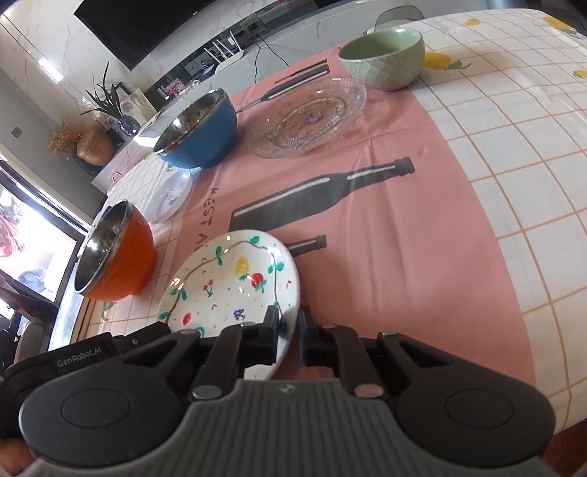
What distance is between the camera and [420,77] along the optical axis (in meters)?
0.230

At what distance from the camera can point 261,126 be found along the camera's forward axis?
34.2cm

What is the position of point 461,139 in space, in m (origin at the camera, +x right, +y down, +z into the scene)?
(0.134, -0.084, 0.171)

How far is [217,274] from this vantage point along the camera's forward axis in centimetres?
20.0

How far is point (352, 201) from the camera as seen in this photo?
0.195 metres

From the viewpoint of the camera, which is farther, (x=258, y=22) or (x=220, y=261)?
(x=258, y=22)

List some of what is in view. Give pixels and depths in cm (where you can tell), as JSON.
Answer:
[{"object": "blue bowl", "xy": [197, 128], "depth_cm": 28.7}, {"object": "orange bowl", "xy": [117, 253], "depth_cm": 22.5}, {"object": "clear glass plate", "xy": [308, 113]}, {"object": "green bowl", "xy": [385, 58], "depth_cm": 19.2}, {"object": "pale plate", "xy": [171, 194]}]

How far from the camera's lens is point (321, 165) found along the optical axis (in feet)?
0.772

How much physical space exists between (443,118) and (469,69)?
0.344ft

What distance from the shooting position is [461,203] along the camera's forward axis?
15.0 centimetres

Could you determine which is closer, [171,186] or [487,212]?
[487,212]

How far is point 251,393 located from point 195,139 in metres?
0.305

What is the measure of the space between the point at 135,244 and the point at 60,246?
2.733m

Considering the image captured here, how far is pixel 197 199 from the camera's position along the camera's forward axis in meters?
0.317

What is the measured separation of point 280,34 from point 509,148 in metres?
1.412

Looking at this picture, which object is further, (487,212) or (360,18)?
(360,18)

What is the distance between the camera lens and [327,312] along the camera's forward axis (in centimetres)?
15.9

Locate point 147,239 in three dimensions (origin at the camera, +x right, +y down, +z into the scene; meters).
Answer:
(-0.153, -0.009, 0.272)
